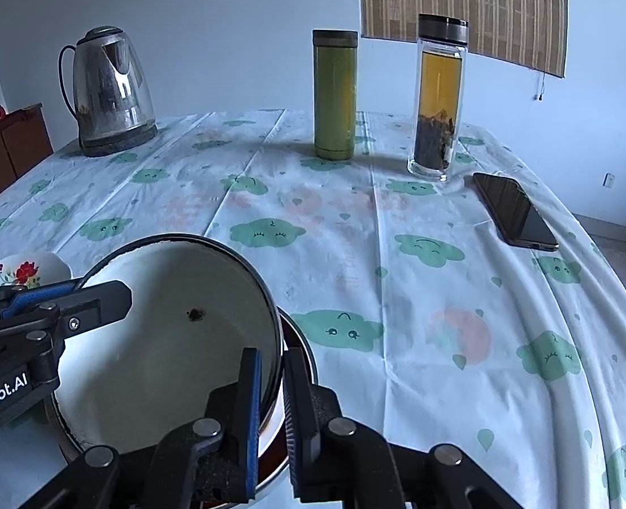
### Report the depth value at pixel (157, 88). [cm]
167.4 cm.

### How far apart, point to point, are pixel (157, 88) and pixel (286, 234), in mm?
1837 mm.

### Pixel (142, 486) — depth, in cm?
5.6 cm.

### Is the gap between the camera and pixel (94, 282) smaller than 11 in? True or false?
True.

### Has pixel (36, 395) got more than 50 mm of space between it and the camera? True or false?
True.

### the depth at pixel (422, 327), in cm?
24.5 cm.

